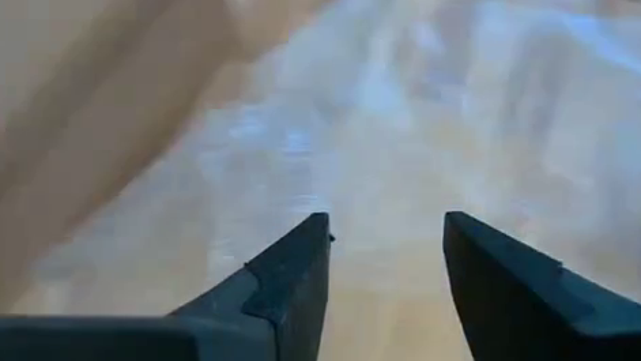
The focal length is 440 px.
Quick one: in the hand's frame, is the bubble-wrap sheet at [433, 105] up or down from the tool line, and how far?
Go 3.6 centimetres down.
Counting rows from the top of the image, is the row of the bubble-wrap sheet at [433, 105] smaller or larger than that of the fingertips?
The row number is smaller for the bubble-wrap sheet at [433, 105].
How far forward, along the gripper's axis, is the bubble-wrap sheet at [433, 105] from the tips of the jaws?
About 30.0 centimetres along the axis.
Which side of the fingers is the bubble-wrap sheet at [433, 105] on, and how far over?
Estimate: 7.8 centimetres right.
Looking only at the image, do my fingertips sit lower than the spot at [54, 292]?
No.
